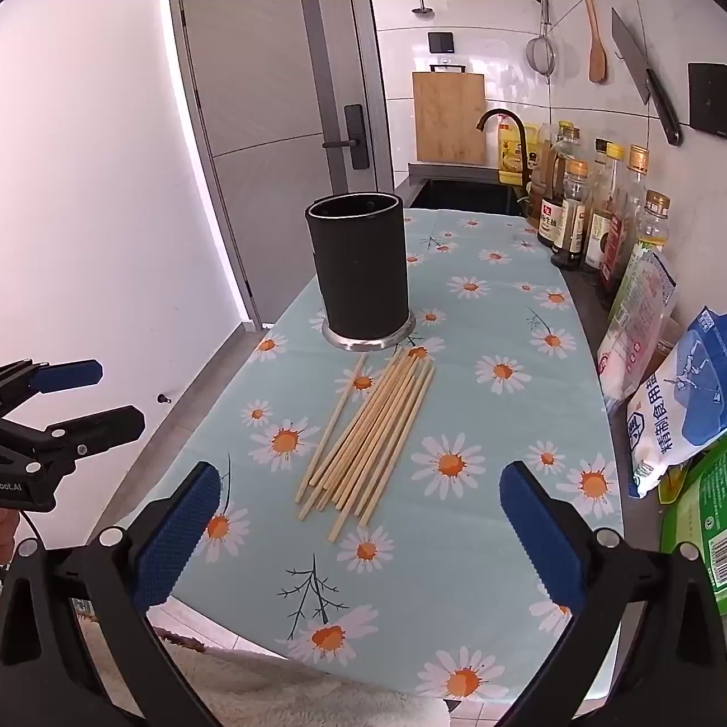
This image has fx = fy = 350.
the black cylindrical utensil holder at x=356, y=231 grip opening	98 millimetres
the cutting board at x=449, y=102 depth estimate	892 millimetres
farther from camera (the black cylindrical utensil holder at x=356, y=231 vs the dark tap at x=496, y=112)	The dark tap
